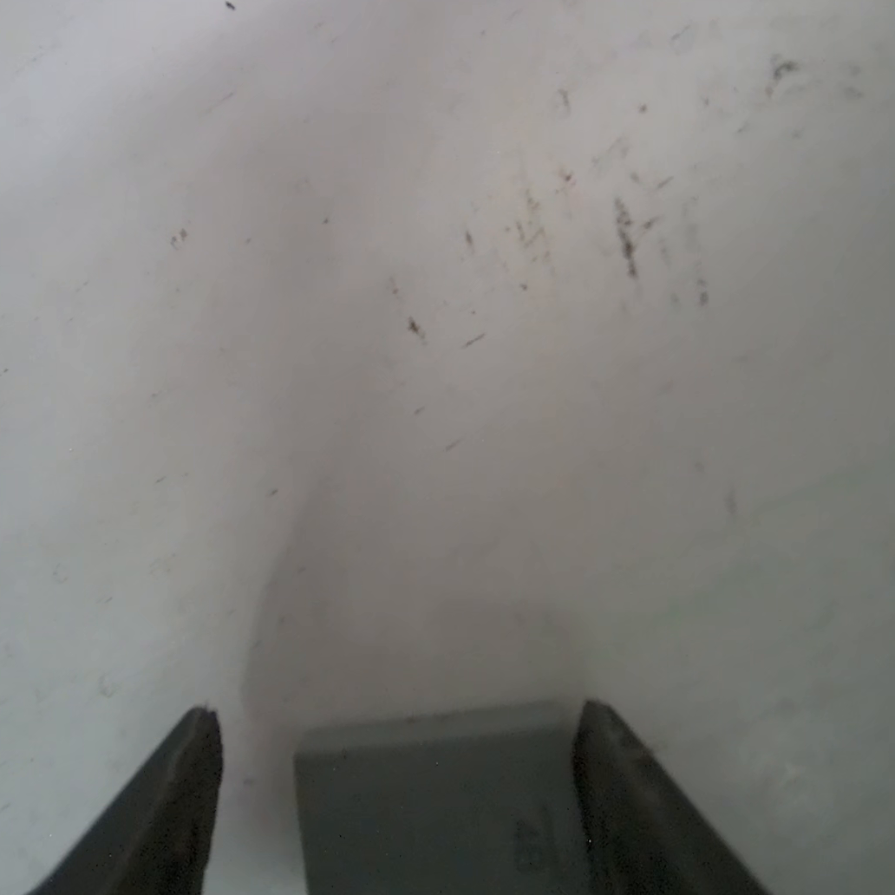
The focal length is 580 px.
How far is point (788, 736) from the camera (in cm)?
9.0
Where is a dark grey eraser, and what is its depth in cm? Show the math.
Position in the image: (438, 806)
Edges: (300, 829), (577, 799)
Span in pixels = √((577 - 300)² + (829 - 799)²) = 279 px
Actual span ≈ 4.5 cm
Depth = focal length · actual span / span in pixels = 580 · 4.5 / 279 = 9.4 cm
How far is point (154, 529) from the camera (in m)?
0.109
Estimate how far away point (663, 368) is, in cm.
9.9
